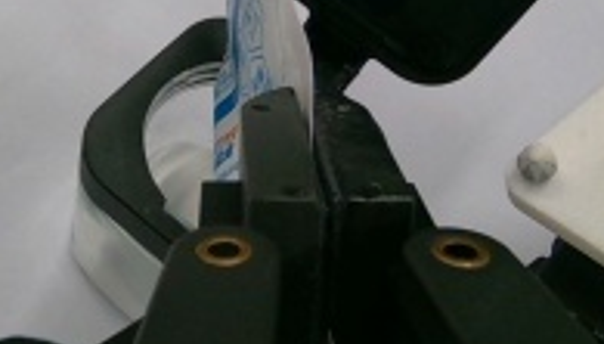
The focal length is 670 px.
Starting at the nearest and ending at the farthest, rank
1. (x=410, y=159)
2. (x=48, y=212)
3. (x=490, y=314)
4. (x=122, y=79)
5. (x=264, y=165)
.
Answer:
1. (x=490, y=314)
2. (x=264, y=165)
3. (x=48, y=212)
4. (x=122, y=79)
5. (x=410, y=159)

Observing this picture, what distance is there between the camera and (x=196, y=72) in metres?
0.192

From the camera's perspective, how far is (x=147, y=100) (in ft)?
0.592

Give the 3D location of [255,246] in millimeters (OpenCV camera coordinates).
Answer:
(-5, 8, 76)

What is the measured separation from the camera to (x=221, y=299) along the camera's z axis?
0.067 meters

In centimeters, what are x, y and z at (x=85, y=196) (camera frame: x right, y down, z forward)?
(-5.9, 0.7, 17.7)

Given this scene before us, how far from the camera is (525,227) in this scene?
31.5 centimetres

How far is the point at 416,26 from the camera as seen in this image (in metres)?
0.193

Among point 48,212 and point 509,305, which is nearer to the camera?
point 509,305

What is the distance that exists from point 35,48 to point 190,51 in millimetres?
111

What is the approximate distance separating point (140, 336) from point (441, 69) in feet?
0.503

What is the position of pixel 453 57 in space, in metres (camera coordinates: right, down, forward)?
(0.042, -0.033, 0.194)

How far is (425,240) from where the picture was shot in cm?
8.0

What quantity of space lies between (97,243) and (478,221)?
0.583 ft

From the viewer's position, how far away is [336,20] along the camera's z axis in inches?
7.96

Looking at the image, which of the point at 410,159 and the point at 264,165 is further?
the point at 410,159

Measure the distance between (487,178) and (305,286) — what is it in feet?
0.827

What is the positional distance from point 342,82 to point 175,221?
0.235 ft

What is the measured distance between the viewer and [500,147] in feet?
1.092

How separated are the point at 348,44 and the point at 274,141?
11.7cm

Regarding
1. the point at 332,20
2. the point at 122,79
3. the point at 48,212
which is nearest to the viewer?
the point at 332,20

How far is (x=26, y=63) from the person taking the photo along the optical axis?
0.866 feet

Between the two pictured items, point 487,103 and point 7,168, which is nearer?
point 7,168
